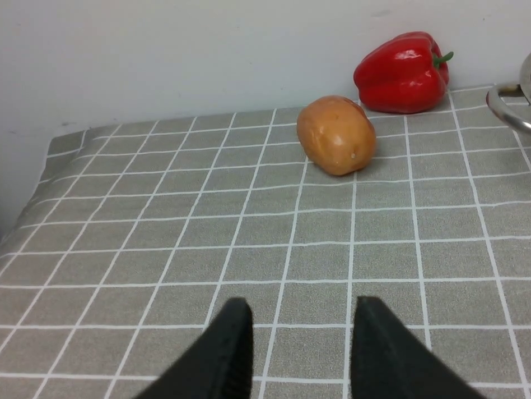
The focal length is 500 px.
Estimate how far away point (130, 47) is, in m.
0.551
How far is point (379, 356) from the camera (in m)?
0.090
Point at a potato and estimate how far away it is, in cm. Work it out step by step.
Location: (335, 129)
Edges: (305, 152), (367, 118)
Size in the image = √((367 − 305)² + (152 − 118)²) = 71 px
Actual size ≈ 6.0 cm
Distance = focal length × actual size ÷ size in the image = 500 × 6.0 ÷ 71 = 42.3 cm
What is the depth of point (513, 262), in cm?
33.5
